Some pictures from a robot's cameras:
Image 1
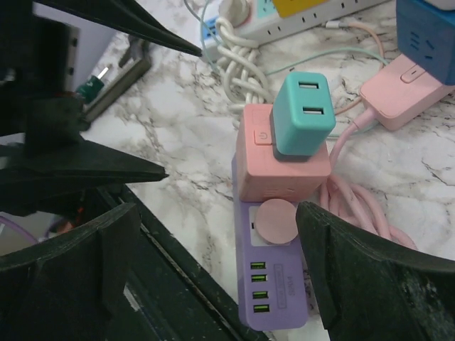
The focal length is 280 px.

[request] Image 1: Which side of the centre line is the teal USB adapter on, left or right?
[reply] right
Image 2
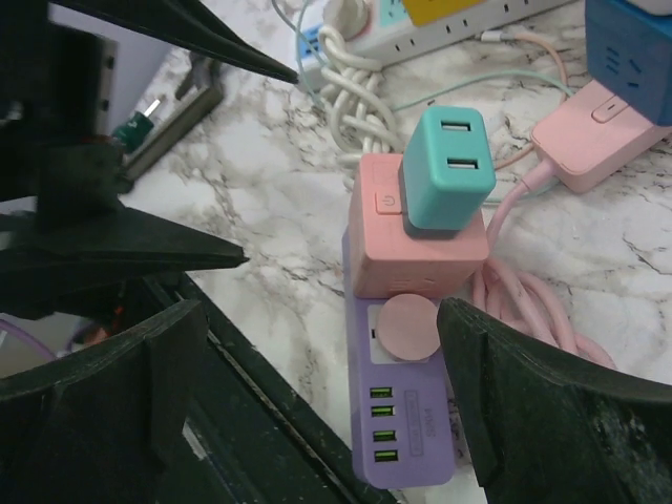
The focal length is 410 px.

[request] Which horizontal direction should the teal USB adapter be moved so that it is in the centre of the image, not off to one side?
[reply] left
